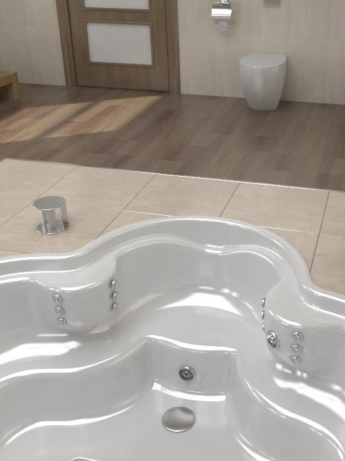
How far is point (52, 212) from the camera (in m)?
2.740
